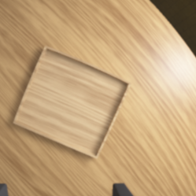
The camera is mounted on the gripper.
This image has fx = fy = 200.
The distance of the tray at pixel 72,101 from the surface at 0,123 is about 15 cm.
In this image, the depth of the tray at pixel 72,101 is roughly 37 cm.
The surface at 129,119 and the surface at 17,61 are 24 cm apart.
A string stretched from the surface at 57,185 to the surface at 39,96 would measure 18 cm.
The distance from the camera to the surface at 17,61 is 36 cm.
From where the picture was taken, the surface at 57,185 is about 37 cm away.
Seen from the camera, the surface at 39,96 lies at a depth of 36 cm.
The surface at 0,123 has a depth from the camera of 36 cm.
